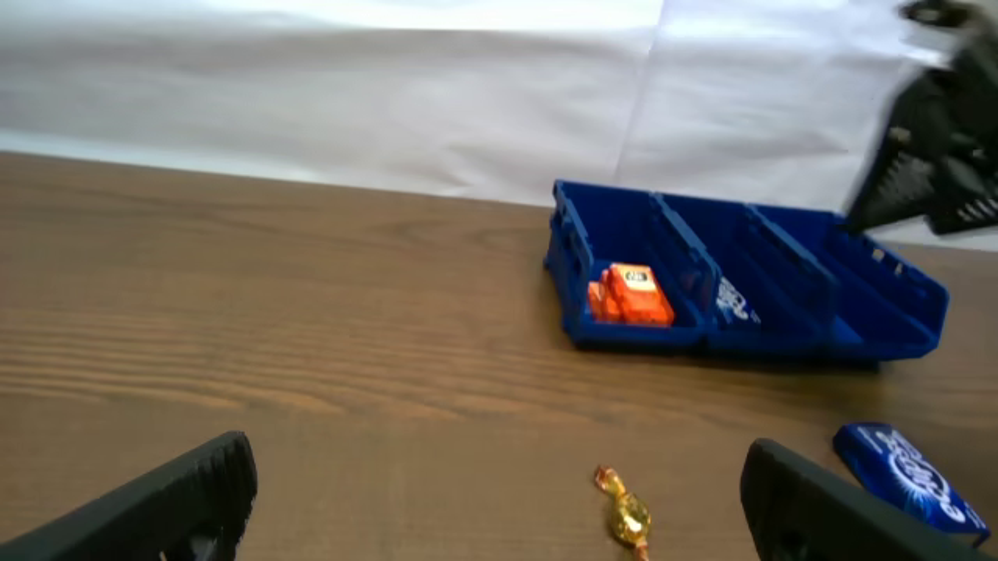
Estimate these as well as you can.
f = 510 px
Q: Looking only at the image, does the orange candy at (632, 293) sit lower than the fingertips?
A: no
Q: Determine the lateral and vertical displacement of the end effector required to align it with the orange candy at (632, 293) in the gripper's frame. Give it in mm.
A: 94 millimeters to the right and 110 millimeters down
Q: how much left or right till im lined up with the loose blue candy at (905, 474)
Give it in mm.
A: 238 millimeters to the right
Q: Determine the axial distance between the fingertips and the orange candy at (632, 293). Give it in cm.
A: 28.4 centimeters
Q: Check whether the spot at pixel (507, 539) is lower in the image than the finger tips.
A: yes
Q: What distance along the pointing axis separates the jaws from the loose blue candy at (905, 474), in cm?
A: 16.0 centimeters
